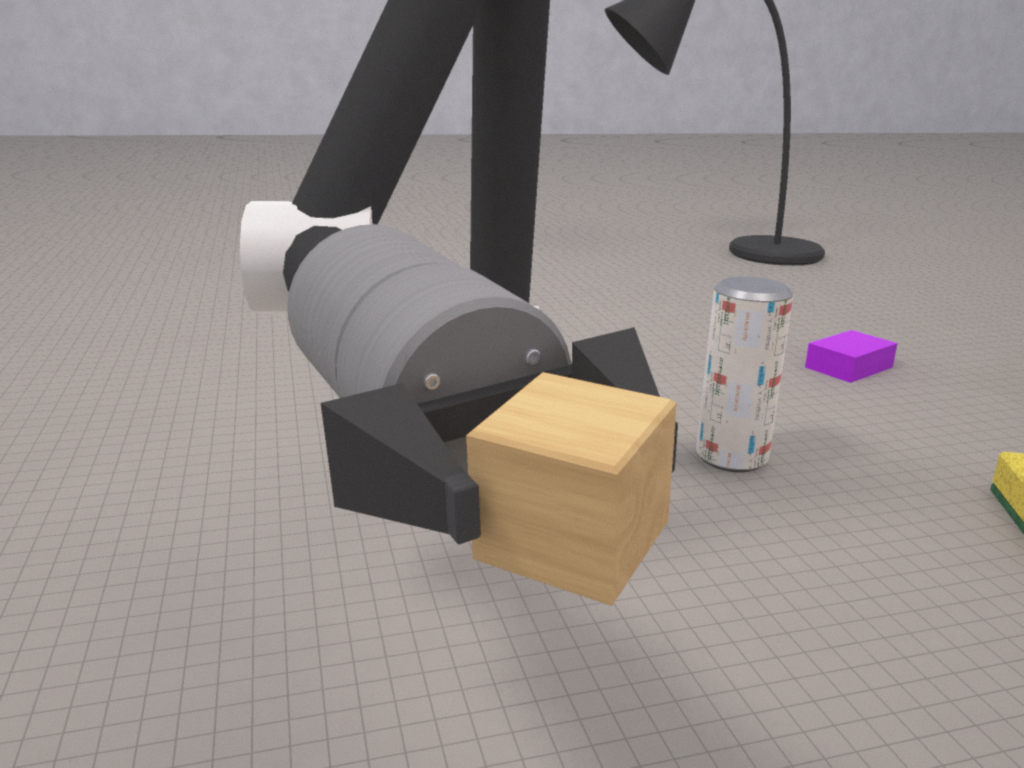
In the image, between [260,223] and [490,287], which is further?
[260,223]

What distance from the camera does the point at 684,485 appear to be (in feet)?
1.94

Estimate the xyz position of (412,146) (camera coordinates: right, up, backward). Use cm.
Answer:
(-4.7, 11.1, -39.5)

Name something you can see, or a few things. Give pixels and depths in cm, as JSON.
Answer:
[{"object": "can", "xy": [743, 372], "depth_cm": 58.1}]

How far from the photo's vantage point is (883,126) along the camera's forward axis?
3.38m

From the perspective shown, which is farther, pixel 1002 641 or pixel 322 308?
pixel 1002 641

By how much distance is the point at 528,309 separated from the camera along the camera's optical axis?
0.26 m

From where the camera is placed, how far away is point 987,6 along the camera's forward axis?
3315mm

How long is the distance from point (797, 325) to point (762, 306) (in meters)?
0.42

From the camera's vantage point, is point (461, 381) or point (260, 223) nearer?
point (461, 381)

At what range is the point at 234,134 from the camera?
2759mm

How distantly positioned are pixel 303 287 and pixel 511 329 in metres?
0.10

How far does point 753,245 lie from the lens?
49.46 inches

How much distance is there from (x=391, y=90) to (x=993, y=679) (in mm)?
402

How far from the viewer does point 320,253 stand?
31.6 cm

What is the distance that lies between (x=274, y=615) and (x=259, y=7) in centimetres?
263.9

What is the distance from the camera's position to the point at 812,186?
1962 mm

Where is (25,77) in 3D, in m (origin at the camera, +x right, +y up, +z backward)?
(-1.466, 0.924, -2.548)
